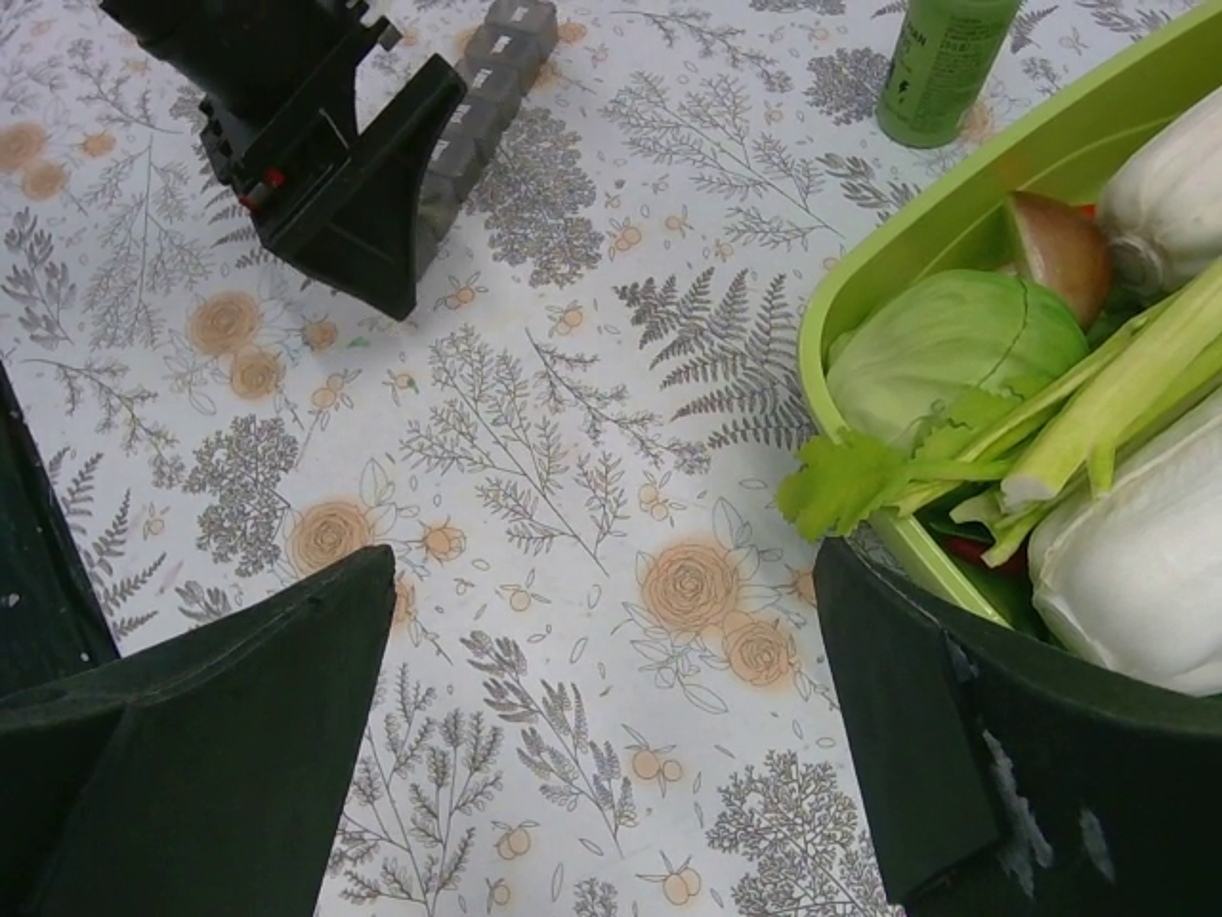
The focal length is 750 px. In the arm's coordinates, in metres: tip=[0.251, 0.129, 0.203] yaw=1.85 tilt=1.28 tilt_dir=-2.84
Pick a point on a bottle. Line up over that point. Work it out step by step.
Bottle: at (948, 46)
Going straight down, the gripper lands at: (637, 686)
Gap right in the picture ≈ 0.155 m
Gap up in the picture ≈ 0.289 m
Picture right, in the arm's axes = (cos(yaw), sin(yaw)) = (cos(1.85), sin(1.85)) = (-0.276, 0.961)
Picture up, in the arm's axes = (-sin(yaw), cos(yaw)) = (-0.961, -0.276)
Move = gap right × picture right + gap up × picture up = 0.155 × (-0.276, 0.961) + 0.289 × (-0.961, -0.276) = (-0.321, 0.069) m
Goal = tip + move = (0.251, 0.129) + (-0.321, 0.069) = (-0.070, 0.198) m
Distance to move = √((-0.321)² + 0.069²) = 0.328 m
Lined up before the move (within 0.02 m)? 0.328 ≥ 0.02, so no
